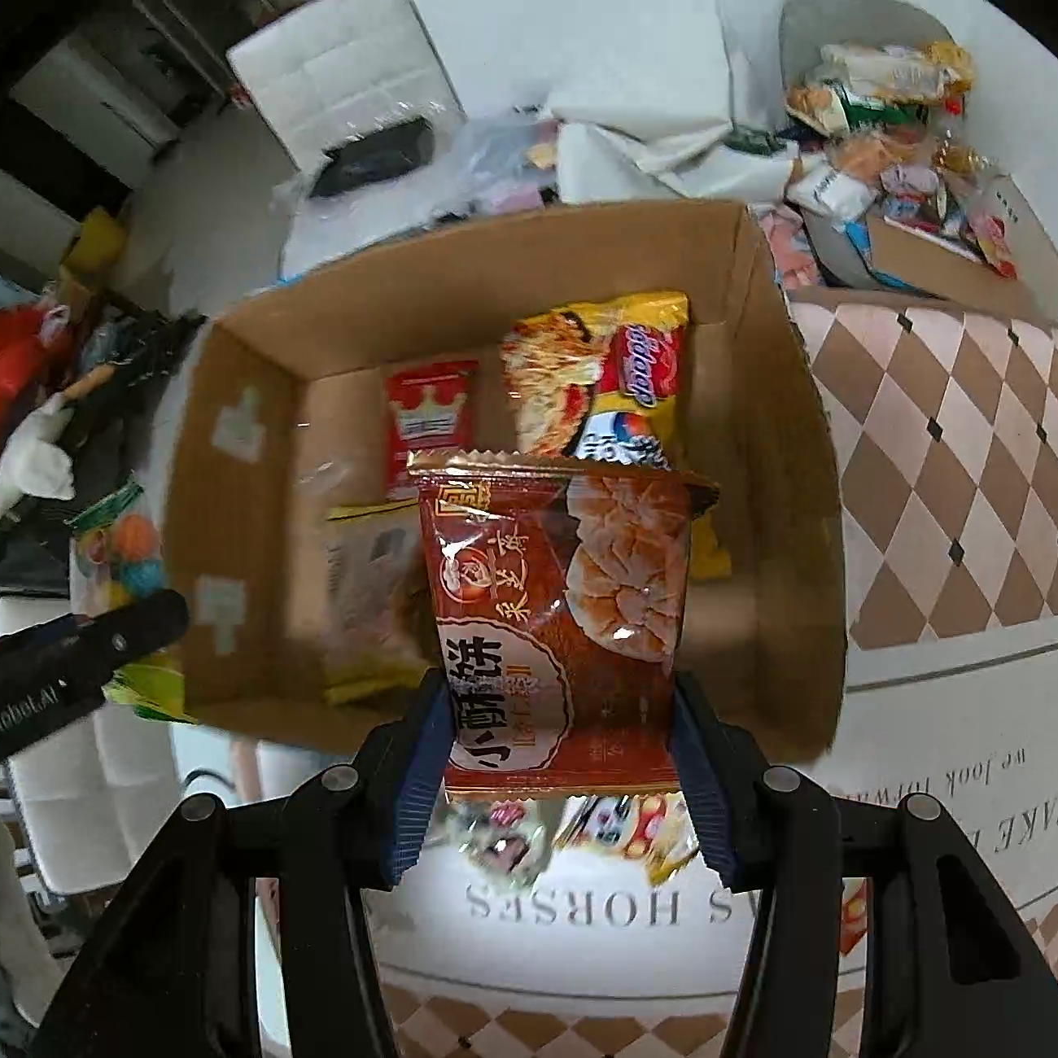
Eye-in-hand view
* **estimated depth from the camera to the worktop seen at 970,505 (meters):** 0.275
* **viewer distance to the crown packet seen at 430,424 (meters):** 0.331
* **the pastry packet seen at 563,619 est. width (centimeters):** 5.7
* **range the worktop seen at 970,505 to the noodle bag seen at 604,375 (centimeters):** 28.1
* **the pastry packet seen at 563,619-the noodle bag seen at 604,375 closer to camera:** pastry packet
